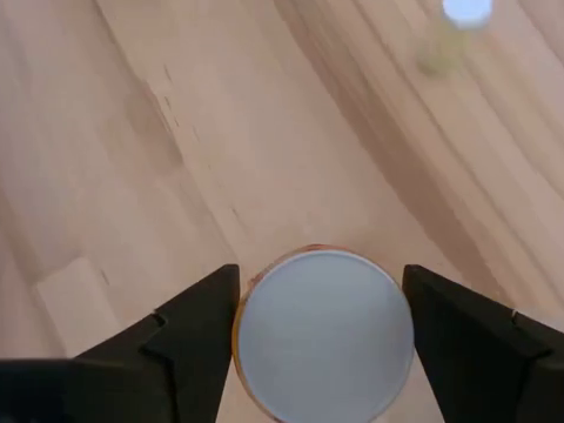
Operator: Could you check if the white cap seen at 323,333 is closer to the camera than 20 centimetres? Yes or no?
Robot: yes
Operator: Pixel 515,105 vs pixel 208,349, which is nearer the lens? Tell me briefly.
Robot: Pixel 208,349, by the look of it.
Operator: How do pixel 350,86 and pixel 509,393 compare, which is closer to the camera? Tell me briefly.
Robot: pixel 509,393
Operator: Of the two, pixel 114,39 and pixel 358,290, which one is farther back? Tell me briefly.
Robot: Looks like pixel 114,39.
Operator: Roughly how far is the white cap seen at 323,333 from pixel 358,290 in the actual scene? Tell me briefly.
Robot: The distance is about 1.4 centimetres.
